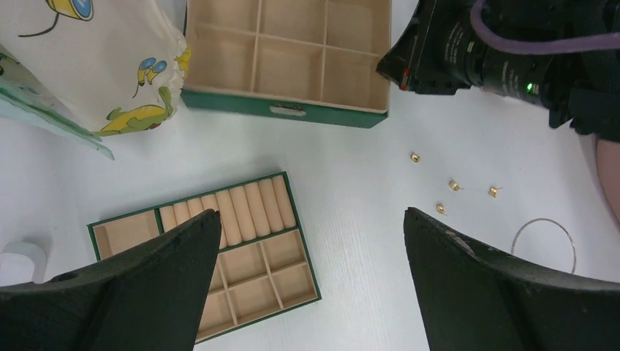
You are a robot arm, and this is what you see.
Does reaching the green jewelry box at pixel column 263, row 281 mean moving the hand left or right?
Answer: Left
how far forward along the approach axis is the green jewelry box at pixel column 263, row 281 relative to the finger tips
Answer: 5.9 centimetres
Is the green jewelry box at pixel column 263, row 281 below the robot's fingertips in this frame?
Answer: Yes
